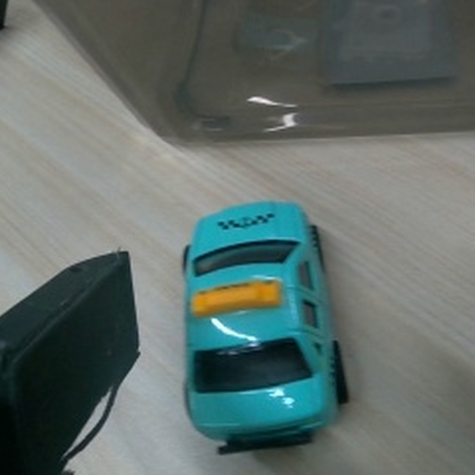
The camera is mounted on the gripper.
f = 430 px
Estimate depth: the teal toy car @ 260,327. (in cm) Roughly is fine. 10 cm
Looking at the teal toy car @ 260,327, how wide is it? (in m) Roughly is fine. 0.04 m
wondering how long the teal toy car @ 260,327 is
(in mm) 64 mm
